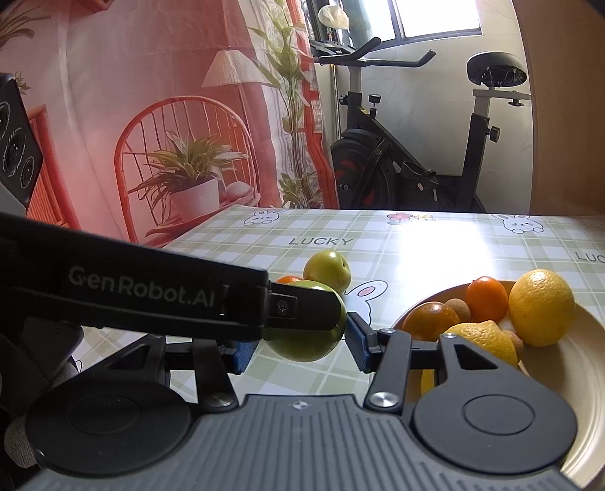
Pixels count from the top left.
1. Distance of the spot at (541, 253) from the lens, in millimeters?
251 millimeters
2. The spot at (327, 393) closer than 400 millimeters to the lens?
Yes
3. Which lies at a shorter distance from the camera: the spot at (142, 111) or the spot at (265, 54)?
The spot at (142, 111)
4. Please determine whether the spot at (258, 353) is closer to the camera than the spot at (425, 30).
Yes
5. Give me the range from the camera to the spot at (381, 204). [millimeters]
1203 millimeters
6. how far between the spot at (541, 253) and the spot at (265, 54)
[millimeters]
934 millimeters
